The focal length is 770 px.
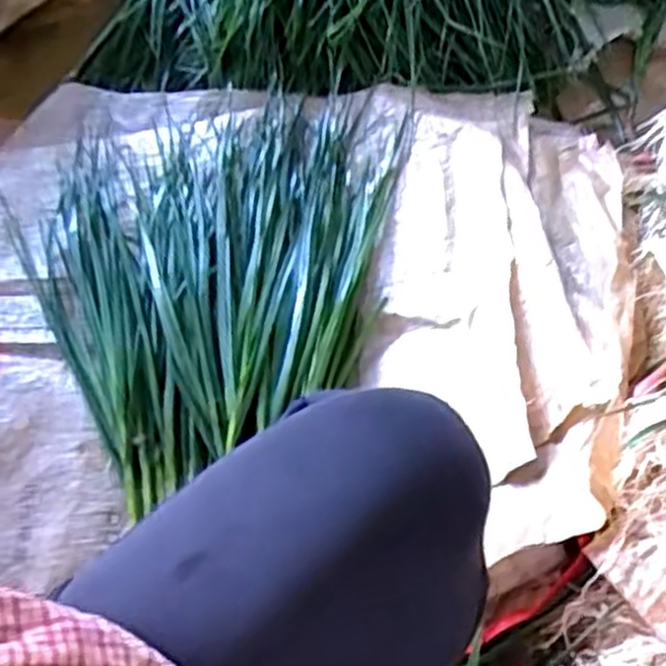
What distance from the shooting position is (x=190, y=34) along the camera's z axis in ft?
3.326

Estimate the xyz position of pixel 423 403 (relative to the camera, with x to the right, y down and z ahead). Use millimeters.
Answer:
(46, 34, 376)

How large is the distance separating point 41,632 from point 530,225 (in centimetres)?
59.2

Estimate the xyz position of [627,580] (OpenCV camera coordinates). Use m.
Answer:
(0.196, 0.164, 0.491)

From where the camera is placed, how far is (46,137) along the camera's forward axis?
1.014m

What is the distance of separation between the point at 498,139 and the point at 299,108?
10.50 inches

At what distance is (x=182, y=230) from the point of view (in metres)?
0.850

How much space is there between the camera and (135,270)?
0.858m

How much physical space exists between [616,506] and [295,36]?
0.702m

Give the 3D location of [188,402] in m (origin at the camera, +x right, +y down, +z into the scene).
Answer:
(-0.131, 0.064, 0.747)

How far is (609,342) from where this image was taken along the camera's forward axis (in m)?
0.604

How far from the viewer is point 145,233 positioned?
0.881 m

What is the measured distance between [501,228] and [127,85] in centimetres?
56.1

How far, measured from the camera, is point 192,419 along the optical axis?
0.746 meters

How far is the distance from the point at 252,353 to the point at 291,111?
1.193ft

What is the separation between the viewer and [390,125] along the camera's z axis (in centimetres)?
92.3

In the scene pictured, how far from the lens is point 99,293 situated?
87.9 cm

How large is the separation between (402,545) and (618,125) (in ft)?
2.614
